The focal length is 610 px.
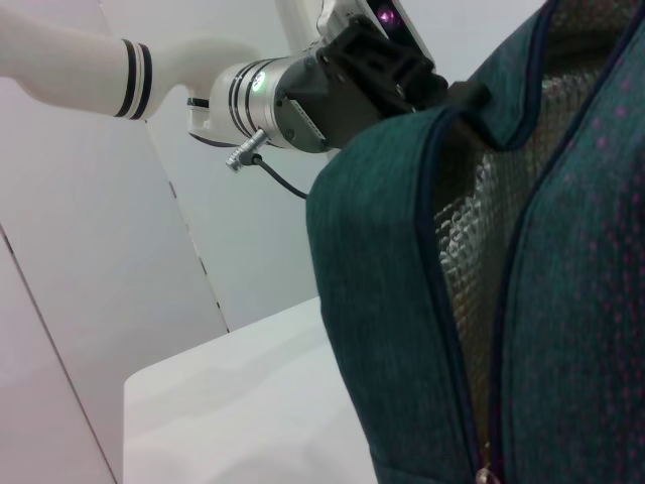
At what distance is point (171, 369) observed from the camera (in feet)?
2.268

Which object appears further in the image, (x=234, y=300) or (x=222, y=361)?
(x=234, y=300)

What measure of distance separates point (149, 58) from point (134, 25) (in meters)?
0.941

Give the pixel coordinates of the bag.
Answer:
[394, 304]

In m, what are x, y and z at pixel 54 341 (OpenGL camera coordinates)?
(-0.618, -0.219, -1.387)

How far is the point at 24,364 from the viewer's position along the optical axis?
138.3 centimetres

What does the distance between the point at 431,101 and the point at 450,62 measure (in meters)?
0.591

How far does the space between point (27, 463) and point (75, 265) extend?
464 millimetres

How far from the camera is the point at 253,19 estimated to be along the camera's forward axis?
1.323m

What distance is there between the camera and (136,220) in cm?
141.8

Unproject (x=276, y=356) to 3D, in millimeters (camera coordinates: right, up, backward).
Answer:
(-54, -115, -626)

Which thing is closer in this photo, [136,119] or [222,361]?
[136,119]

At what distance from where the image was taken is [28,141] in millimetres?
1341

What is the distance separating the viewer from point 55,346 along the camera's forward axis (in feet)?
4.570

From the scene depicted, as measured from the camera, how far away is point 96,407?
55.95 inches

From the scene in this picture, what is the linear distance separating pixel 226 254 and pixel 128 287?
0.237 m

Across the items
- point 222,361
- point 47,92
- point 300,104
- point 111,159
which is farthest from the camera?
point 111,159

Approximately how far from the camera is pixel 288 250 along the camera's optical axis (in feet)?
4.822
